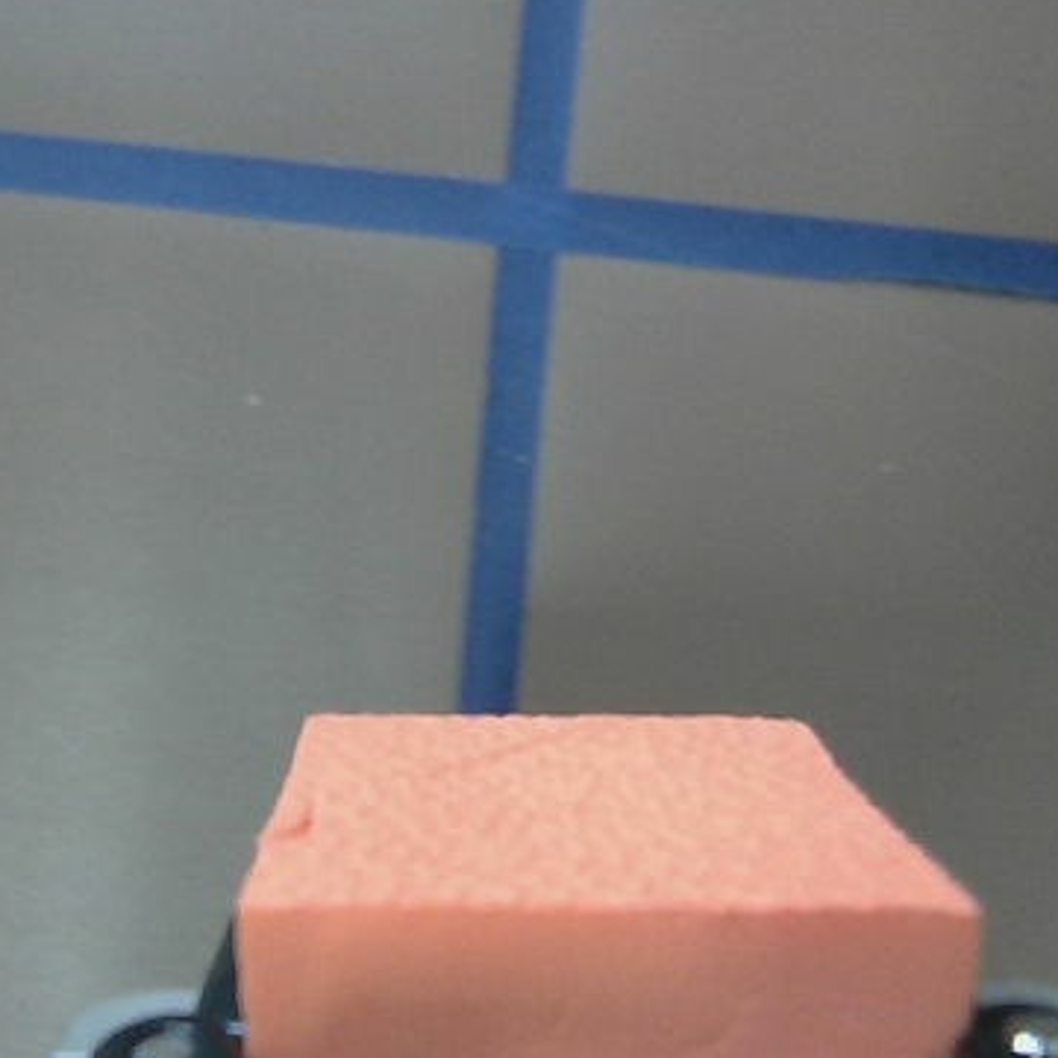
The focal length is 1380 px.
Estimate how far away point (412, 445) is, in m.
0.23
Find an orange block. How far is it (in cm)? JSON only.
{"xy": [609, 991], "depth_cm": 10.7}
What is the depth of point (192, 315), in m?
0.23
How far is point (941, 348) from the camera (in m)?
0.22
